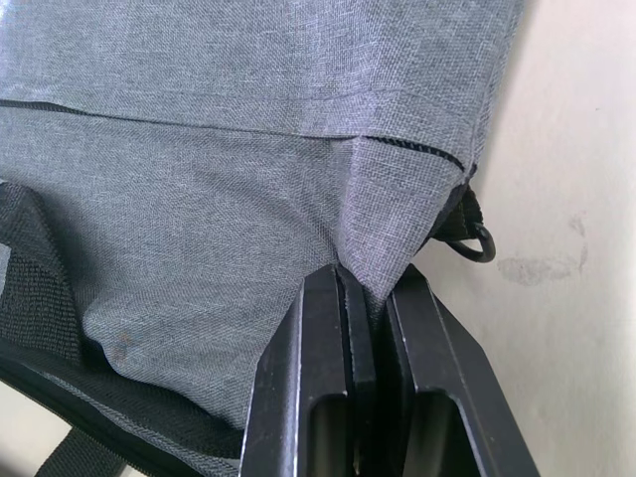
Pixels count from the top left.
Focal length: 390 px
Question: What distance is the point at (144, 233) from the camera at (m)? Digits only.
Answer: 0.118

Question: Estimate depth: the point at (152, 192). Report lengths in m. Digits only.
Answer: 0.118

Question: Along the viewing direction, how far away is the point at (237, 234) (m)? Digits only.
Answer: 0.107

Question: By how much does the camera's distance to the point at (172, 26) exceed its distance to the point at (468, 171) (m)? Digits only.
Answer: 0.049

